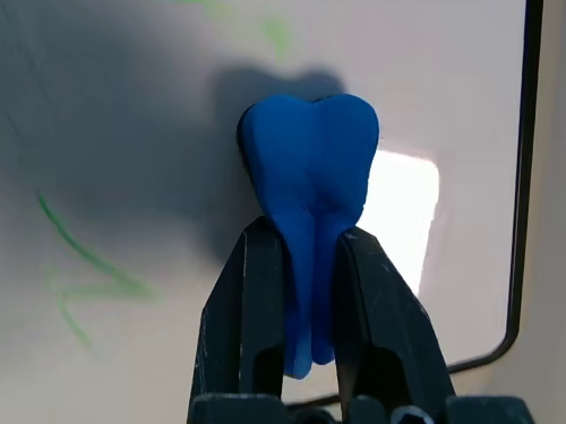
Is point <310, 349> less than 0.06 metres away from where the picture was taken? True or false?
false
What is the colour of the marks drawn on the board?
Green
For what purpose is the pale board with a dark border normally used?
Writing or drawing with markers
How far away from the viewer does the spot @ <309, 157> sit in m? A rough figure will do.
0.11 metres
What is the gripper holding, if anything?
A blue, soft-looking object
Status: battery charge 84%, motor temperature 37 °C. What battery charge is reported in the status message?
84%
